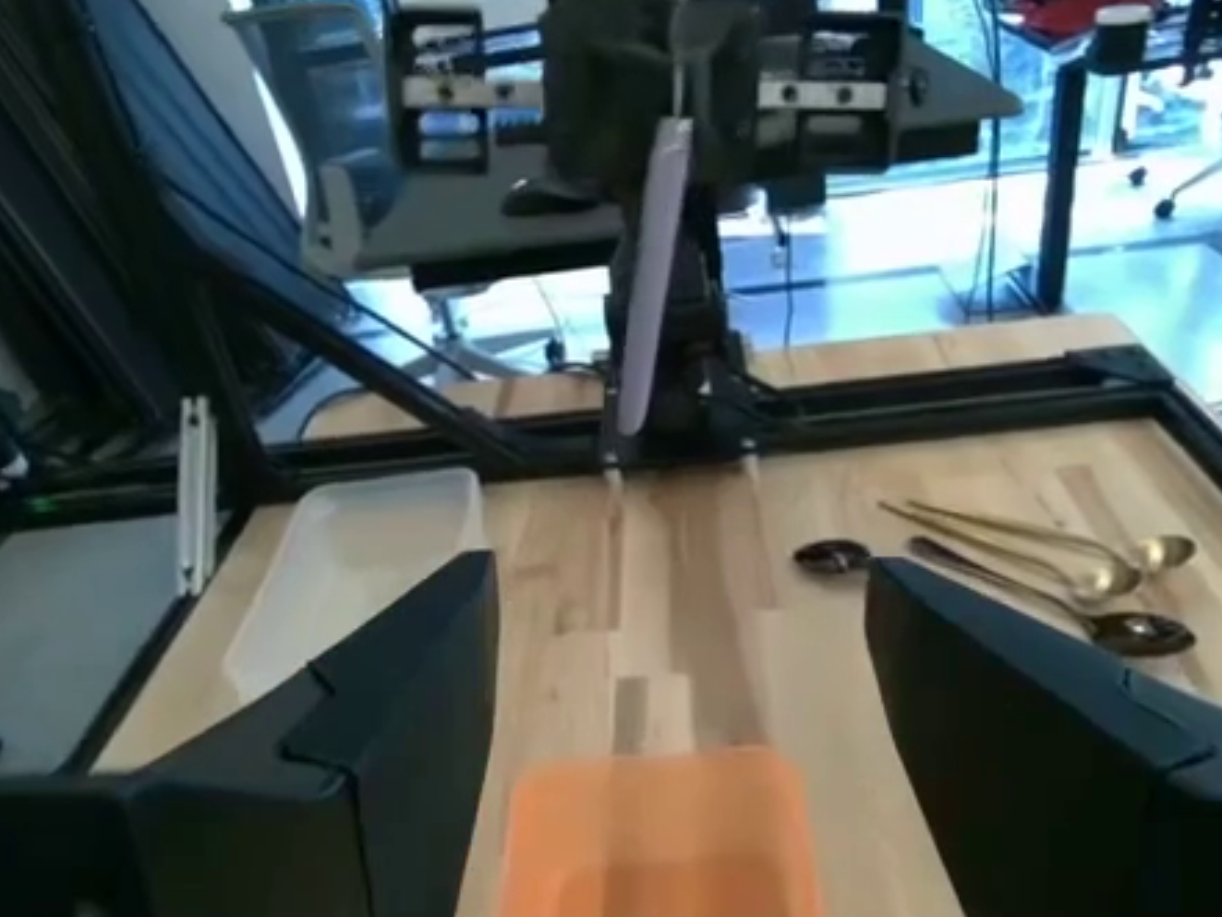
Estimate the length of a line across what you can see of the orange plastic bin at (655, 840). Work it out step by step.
True span: about 13.4 cm
Opposite edges: (508, 840), (810, 840)
Span in the image = 810 - 508 = 302 px
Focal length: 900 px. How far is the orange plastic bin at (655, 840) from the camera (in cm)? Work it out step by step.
Distance = focal length * true span / span in the image = 900 * 13.4 / 302 = 39.9 cm
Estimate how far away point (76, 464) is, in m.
0.825
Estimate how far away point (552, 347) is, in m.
2.679
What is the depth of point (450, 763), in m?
0.080
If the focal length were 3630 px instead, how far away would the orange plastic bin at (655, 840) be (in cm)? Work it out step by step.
Distance = focal length * true span / span in the image = 3630 * 13.4 / 302 = 161.1 cm
